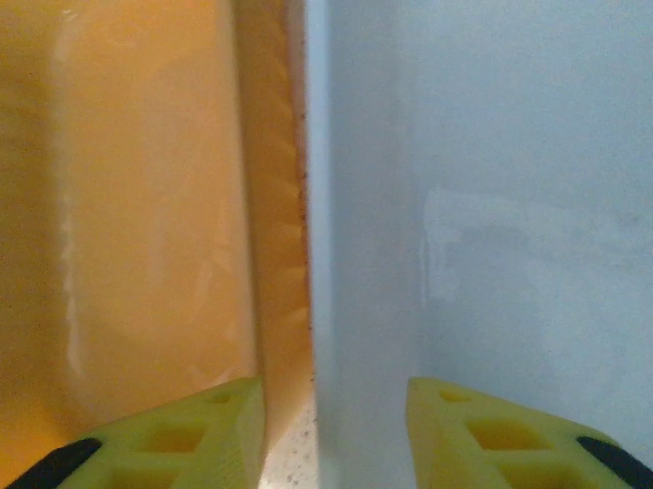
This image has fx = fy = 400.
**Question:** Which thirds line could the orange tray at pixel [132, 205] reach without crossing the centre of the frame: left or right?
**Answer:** Left

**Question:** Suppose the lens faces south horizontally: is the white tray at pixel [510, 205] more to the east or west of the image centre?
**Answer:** West

